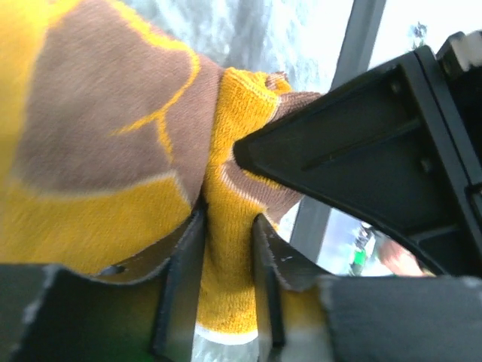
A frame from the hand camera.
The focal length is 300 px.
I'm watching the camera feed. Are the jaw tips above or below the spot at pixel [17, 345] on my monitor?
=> In the photo, the jaw tips are above the spot at pixel [17, 345].
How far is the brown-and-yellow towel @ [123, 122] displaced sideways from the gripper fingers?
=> Should be 35 millimeters left.
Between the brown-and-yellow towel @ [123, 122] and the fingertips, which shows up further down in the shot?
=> The fingertips are further down in the shot.
